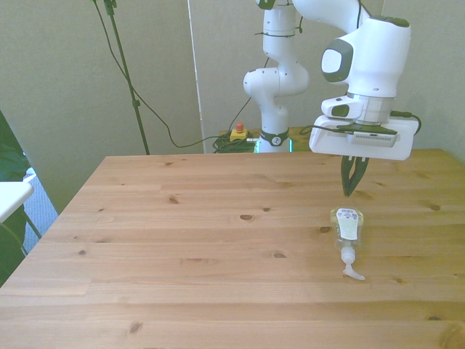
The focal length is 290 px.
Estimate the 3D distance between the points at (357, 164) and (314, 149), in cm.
9.7
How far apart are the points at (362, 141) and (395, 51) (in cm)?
16.7
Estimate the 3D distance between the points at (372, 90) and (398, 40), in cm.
8.5
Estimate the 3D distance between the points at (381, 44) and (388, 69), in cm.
4.2
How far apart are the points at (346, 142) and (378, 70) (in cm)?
14.3
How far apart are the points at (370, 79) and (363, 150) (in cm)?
13.9
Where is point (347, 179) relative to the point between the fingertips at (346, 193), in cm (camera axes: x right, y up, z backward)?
-0.7, 3.1, 2.5
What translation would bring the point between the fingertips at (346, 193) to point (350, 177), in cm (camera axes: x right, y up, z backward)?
-0.2, 3.7, 2.8
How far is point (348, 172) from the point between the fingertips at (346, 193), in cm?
5.7
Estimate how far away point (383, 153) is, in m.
0.575
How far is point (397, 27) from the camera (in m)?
0.472
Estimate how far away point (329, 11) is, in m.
0.676
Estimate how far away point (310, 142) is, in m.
0.587
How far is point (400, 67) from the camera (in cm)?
49.6
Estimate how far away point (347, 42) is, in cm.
54.6
